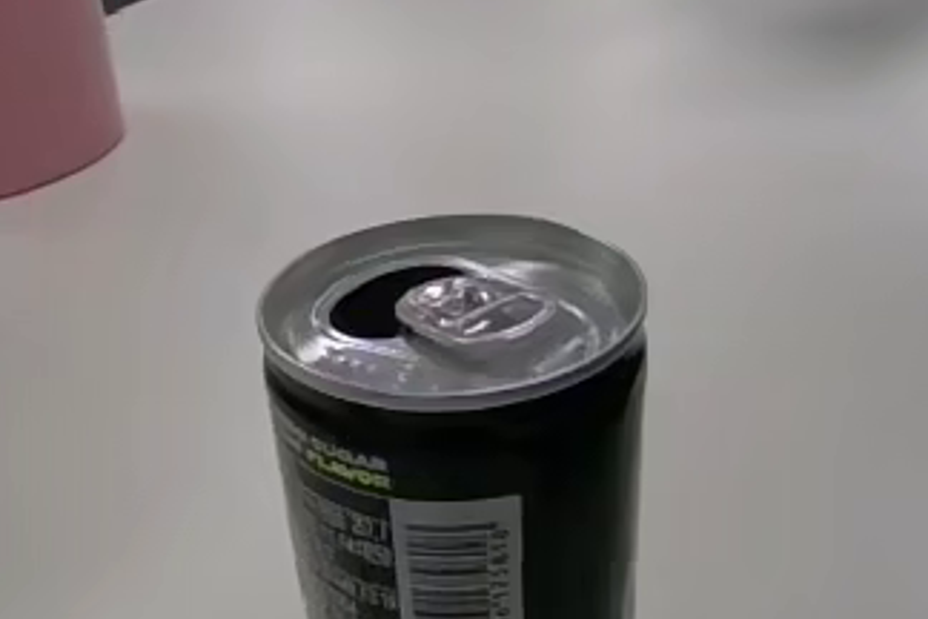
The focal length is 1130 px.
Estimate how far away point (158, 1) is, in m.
0.744
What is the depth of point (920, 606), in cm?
23.9
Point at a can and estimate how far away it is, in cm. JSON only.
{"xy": [462, 457], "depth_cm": 13.6}
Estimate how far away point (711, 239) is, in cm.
39.5
